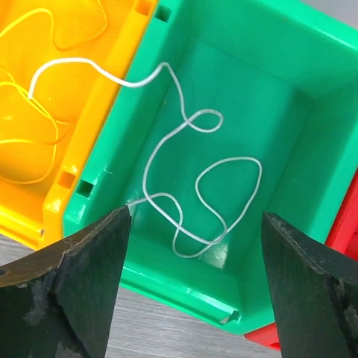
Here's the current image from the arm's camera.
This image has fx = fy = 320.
side shift to align with the green bin near [330, 127] (meters; use signs: + is left): -0.078
depth to the green bin near [330, 127] (meters): 0.185
